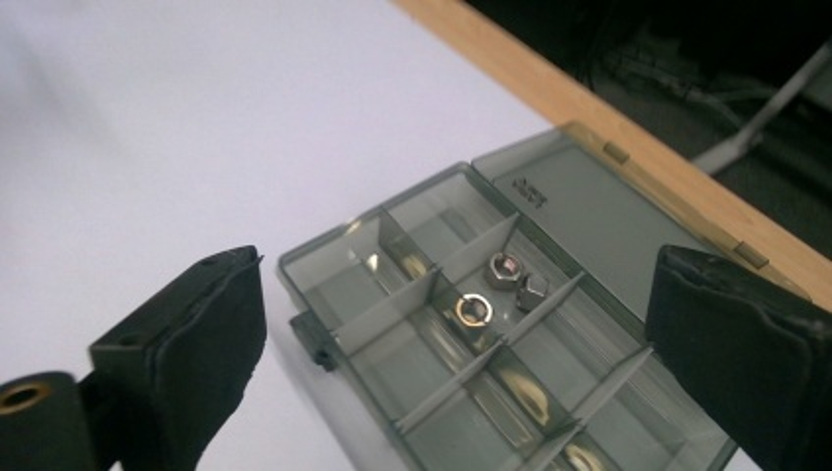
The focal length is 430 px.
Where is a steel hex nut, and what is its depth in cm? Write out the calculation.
Location: (503, 269)
Opposite edges: (503, 254), (503, 289)
Span in the image = 289 − 254 = 35 px
Real span ≈ 2.3 cm
Depth = focal length × real span ÷ span in the image = 430 × 2.3 ÷ 35 = 28.3 cm
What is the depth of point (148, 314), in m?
0.065
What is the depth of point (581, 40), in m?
1.472
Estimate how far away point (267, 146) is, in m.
0.310
